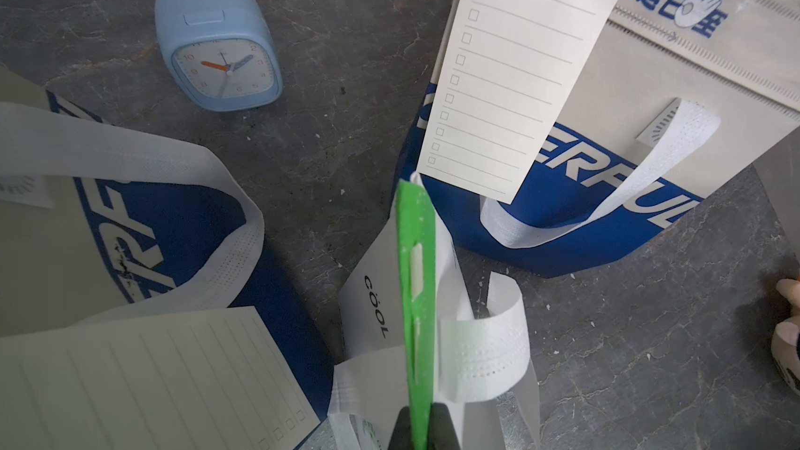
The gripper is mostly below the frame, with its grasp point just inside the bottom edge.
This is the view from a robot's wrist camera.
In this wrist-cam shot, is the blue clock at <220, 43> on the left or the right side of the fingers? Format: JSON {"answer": "left"}
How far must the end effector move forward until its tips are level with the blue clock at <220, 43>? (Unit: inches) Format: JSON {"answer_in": 10.5}
